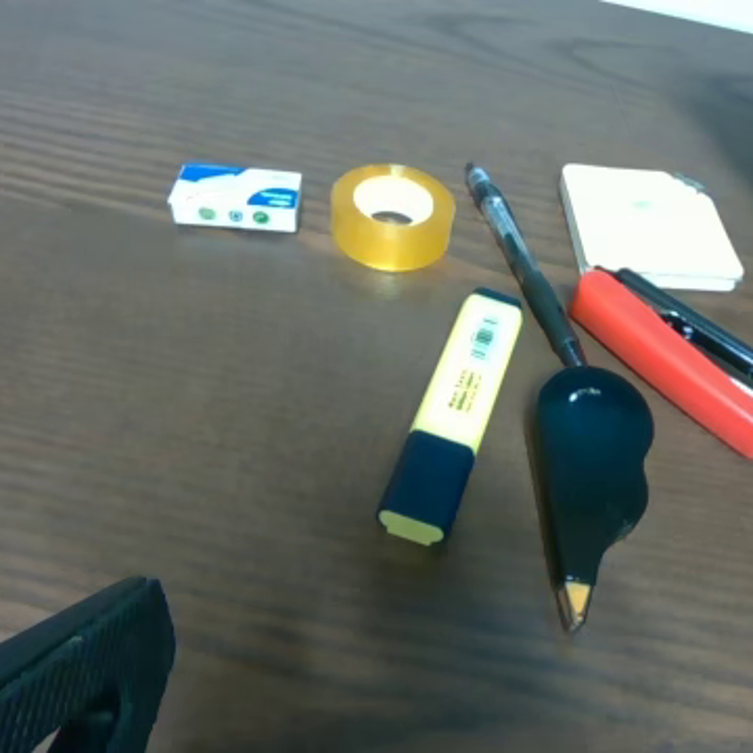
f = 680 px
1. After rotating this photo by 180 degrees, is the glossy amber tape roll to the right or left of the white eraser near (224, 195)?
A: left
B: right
A: left
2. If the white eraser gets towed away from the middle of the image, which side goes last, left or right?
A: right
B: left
A: right
